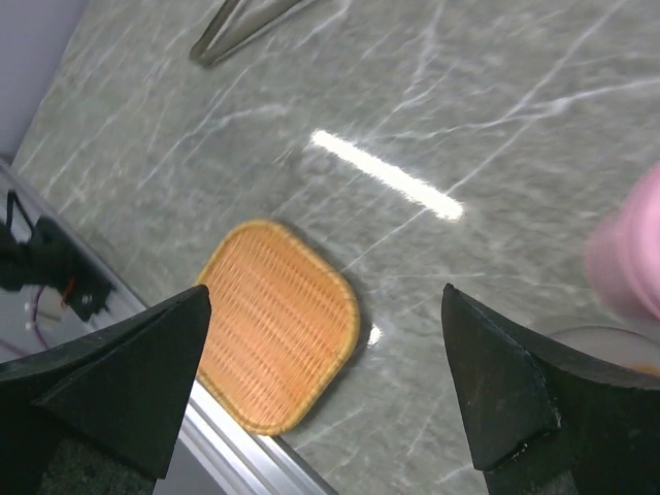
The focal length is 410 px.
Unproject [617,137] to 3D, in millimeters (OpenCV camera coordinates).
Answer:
(241, -93, 345)

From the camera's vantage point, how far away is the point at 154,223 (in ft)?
1.810

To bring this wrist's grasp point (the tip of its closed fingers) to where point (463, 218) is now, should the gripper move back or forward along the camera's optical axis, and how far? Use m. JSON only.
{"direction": "forward", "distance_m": 0.240}

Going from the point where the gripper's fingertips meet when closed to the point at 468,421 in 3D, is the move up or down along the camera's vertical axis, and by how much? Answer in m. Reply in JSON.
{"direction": "down", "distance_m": 0.032}

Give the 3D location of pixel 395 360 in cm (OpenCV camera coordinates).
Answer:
(5.7, 11.4, 40.0)

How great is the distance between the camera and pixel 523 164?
0.373 meters

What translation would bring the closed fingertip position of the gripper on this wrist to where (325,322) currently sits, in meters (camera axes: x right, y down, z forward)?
(-0.007, 0.061, 0.269)

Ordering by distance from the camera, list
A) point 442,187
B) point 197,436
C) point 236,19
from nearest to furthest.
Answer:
point 442,187, point 197,436, point 236,19

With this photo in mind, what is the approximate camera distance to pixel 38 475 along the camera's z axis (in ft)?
0.227

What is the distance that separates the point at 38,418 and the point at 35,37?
83.9 centimetres

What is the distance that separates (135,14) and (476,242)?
61.3 cm

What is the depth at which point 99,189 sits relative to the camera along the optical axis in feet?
1.988

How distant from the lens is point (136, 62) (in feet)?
1.984

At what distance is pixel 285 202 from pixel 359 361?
196 millimetres

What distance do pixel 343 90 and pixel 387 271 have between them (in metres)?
0.211

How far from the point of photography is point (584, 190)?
0.351 meters

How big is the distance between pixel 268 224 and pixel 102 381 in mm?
368

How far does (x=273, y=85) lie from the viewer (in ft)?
1.630

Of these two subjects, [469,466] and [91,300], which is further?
[91,300]

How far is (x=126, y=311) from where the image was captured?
0.554m

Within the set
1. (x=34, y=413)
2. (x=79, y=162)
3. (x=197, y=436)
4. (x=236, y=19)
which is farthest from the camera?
(x=79, y=162)

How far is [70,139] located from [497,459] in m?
0.758

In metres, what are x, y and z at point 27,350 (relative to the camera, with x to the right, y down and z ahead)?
(-0.487, 0.165, 0.629)

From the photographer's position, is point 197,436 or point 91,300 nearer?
point 197,436

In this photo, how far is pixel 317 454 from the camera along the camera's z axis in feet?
1.380

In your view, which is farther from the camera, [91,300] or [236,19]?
[91,300]

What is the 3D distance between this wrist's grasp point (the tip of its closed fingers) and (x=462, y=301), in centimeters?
5.0
